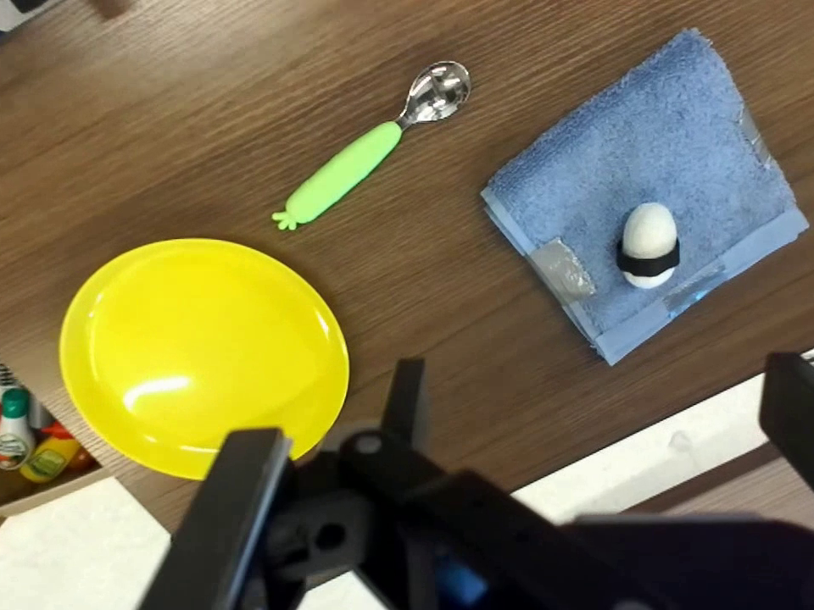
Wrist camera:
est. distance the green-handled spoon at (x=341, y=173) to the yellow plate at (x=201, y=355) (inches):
6.6
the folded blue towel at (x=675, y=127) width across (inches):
6.8
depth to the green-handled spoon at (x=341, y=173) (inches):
15.2
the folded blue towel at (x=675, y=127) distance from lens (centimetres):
39.6
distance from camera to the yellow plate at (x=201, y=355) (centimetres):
43.6
